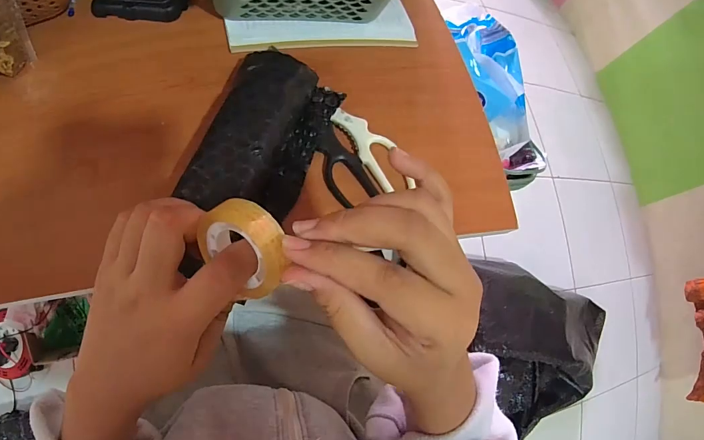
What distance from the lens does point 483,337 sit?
3.040ft

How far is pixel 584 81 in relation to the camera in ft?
5.393

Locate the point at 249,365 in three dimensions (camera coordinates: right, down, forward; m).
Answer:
(-0.123, 0.178, 0.468)

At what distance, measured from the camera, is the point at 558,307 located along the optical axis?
103.6 cm

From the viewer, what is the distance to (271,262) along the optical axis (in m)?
0.178

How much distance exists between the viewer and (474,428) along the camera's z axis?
0.260 metres

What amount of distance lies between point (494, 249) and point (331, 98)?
1.019 m

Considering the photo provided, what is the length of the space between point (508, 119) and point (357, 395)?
0.392m

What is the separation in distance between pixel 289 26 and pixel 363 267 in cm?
33.2

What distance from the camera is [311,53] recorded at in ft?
1.323

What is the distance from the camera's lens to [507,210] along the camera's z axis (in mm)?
421

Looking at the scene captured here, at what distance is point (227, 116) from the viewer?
314mm

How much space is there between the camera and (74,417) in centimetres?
19.2

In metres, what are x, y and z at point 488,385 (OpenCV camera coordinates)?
(0.114, 0.123, 0.294)

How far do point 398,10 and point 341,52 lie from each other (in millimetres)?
106

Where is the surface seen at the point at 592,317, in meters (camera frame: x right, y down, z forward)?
(0.826, 0.269, 1.179)
